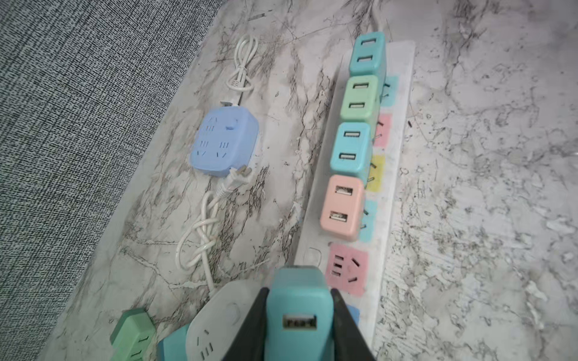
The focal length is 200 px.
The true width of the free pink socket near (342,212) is 26 mm.
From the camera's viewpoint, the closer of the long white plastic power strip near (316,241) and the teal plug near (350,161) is the teal plug.
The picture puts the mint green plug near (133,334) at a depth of 246 mm.
